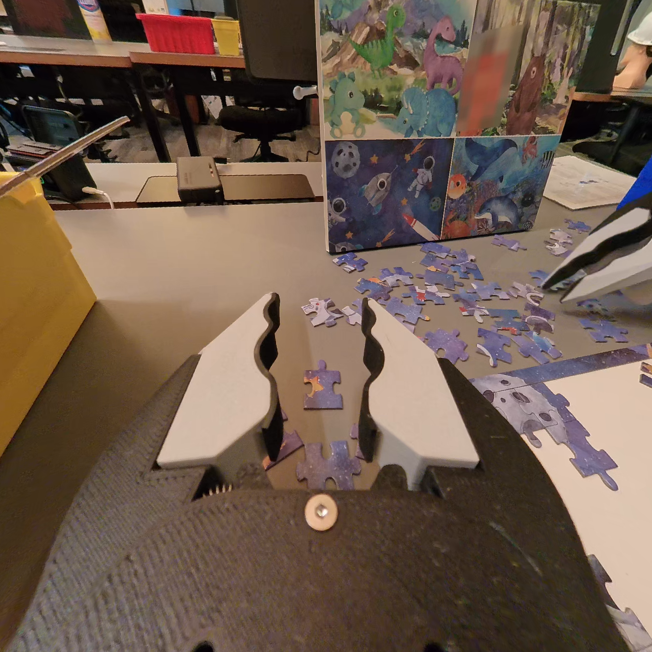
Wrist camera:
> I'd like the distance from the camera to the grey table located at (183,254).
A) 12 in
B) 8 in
A)
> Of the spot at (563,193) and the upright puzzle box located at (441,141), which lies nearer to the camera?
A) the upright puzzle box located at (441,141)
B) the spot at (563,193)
A)
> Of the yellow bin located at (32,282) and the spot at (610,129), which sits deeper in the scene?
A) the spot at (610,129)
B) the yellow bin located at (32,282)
A)
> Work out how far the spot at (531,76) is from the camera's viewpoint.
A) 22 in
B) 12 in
B)
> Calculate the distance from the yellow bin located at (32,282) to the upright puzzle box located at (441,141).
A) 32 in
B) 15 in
B)
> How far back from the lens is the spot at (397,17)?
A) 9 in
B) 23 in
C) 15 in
A)
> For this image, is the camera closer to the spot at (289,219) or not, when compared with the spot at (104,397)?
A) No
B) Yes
A)
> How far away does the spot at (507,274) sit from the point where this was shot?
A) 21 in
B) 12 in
B)
